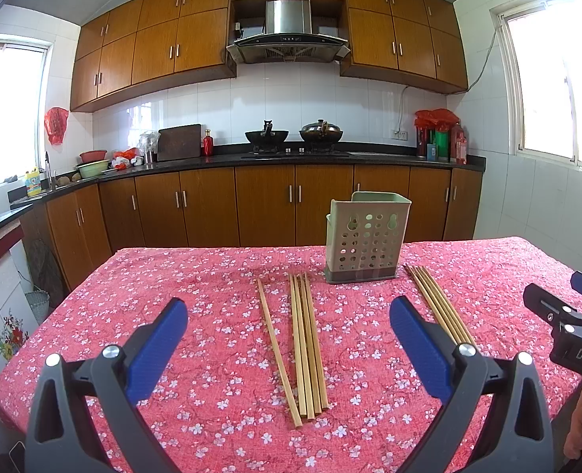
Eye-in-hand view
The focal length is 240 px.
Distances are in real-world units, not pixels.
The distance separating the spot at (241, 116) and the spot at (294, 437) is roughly 2.1m.
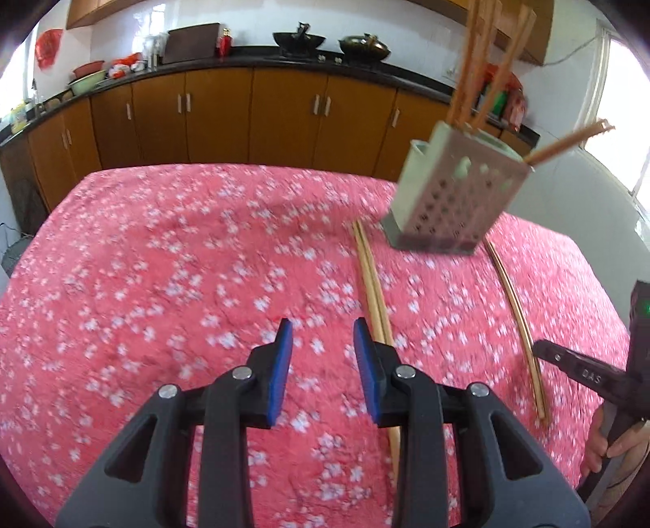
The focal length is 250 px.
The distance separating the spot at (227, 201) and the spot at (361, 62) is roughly 1.5m.
